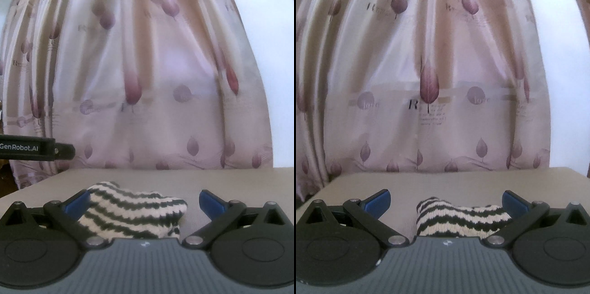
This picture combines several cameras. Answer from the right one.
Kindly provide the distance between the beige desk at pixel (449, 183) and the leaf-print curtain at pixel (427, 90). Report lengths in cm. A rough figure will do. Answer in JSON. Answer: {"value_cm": 35}
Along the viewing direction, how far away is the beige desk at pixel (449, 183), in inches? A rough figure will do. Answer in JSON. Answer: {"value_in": 24}
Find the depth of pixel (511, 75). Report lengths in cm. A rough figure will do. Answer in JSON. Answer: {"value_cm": 61}
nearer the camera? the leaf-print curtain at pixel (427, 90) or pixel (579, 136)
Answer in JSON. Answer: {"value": "leaf-print curtain at pixel (427, 90)"}
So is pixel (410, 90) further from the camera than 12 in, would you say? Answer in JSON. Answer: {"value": true}
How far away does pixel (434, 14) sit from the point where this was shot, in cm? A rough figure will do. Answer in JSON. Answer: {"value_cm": 53}
